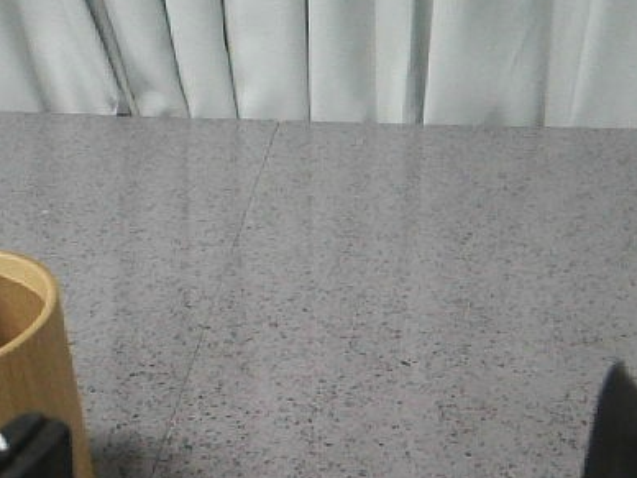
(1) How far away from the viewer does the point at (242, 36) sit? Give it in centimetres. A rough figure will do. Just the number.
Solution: 75
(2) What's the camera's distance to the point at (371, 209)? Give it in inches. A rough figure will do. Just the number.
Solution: 25
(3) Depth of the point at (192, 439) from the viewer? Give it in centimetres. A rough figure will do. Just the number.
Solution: 42
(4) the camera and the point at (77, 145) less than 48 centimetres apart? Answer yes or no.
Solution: no
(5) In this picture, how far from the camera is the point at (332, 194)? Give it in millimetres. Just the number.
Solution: 653
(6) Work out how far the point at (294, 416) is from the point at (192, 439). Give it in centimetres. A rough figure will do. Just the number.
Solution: 5
